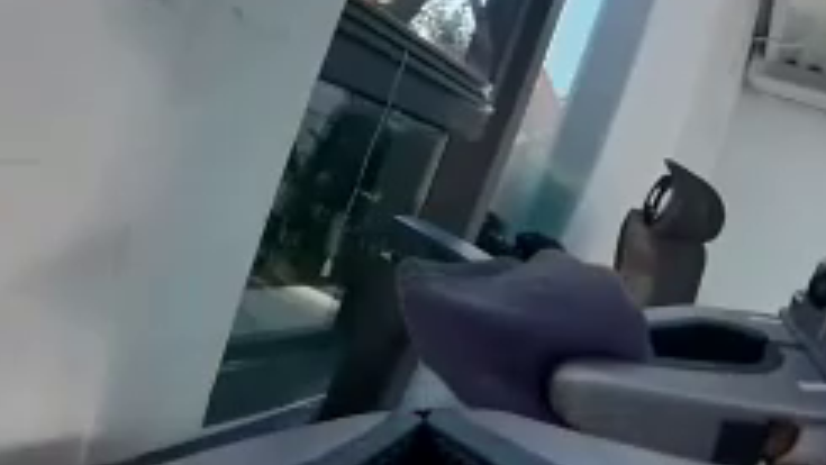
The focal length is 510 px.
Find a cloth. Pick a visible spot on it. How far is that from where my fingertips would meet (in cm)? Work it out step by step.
Where the fingertips would meet: pixel (455, 402), depth ≈ 11.0 cm
Cloth: pixel (517, 318), depth ≈ 17.5 cm
Ahead = object depth - fingertip depth = 17.5 - 11.0 = 6.5 cm
Right of the fingertips ≈ 2.7 cm
Down from the fingertips ≈ 0.0 cm
Distance = √(ahead² + right² + down²) = √(6.5² + 2.7² + 0.0²) = 7.0 cm
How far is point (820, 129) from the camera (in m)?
3.76
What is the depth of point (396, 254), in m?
0.36
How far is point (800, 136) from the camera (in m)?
3.85
